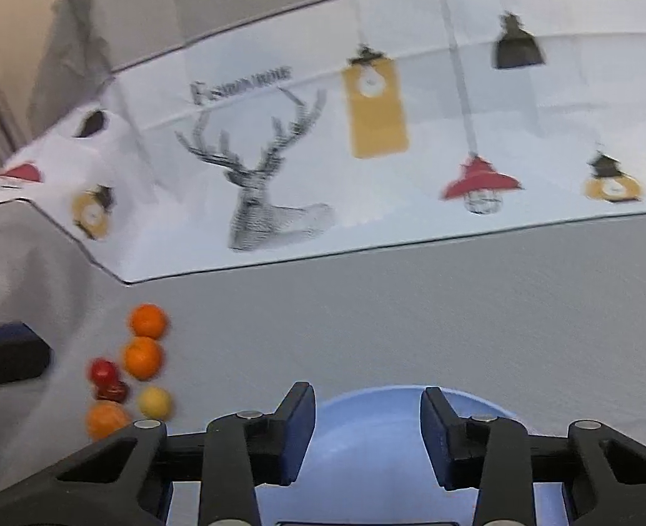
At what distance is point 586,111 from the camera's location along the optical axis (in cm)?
42.0

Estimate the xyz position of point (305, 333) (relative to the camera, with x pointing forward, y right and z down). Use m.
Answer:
(0.375, -0.014, 0.056)

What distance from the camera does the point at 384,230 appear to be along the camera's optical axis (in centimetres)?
45.2

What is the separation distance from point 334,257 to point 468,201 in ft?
0.465

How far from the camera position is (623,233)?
1.140 feet

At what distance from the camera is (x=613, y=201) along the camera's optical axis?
0.379 m

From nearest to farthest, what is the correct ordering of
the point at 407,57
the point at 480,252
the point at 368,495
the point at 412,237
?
the point at 368,495, the point at 480,252, the point at 412,237, the point at 407,57

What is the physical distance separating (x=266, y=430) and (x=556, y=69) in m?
0.482

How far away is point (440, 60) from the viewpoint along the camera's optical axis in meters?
0.462

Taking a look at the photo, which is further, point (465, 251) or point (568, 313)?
point (465, 251)

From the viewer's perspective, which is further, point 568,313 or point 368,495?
point 568,313

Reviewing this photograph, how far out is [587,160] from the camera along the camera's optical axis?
417 millimetres

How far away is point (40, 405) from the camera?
1.289 feet

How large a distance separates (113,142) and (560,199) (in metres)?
0.543

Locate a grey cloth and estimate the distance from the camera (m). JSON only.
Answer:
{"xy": [559, 317], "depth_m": 0.305}

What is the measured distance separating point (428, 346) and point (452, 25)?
1.143 ft

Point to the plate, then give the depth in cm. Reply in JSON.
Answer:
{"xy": [372, 443], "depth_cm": 26.9}

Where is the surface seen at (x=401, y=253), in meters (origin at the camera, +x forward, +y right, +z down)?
(0.418, 0.070, -0.009)

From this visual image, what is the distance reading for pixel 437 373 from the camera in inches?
12.05
